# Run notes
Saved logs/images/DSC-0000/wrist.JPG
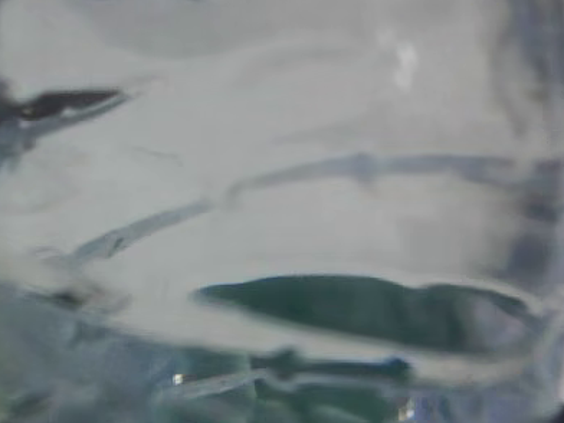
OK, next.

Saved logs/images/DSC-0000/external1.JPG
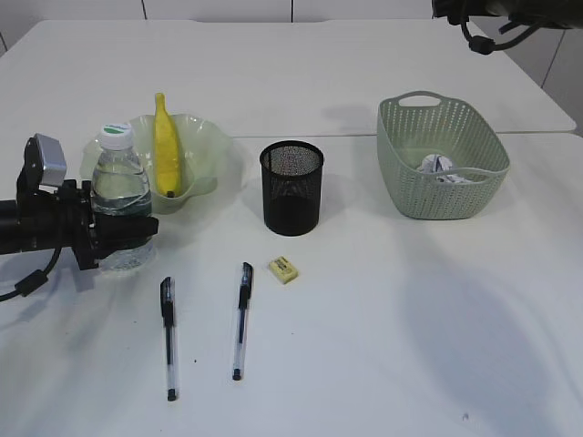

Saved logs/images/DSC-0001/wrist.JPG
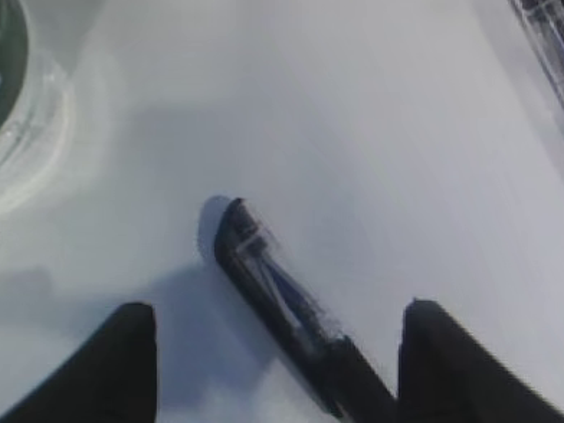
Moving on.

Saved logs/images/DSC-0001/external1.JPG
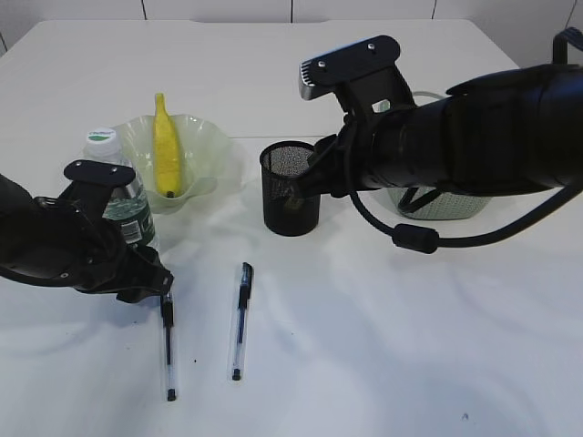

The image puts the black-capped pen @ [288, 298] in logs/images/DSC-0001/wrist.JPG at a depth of 16 centimetres.
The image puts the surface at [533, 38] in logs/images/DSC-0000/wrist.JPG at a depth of 34 centimetres.
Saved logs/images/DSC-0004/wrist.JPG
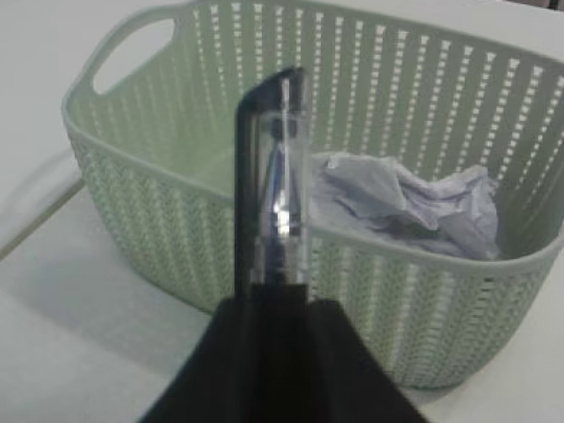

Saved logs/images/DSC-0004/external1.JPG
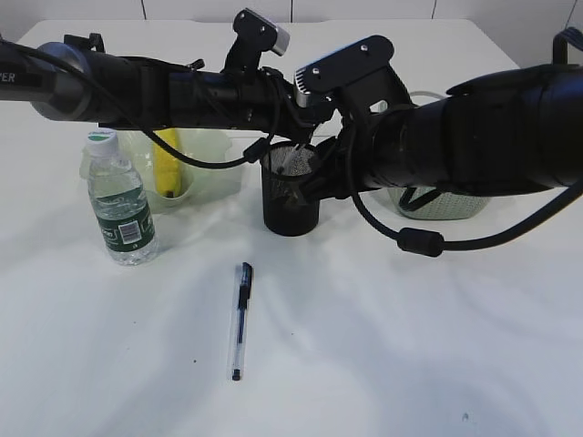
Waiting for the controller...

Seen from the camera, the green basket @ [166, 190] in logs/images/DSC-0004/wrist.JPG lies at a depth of 26 centimetres.
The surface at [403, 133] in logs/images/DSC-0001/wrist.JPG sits 17 centimetres from the camera.
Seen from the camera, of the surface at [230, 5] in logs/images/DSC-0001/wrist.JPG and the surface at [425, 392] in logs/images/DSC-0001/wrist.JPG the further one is the surface at [230, 5] in logs/images/DSC-0001/wrist.JPG.
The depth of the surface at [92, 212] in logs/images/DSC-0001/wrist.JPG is 16 centimetres.
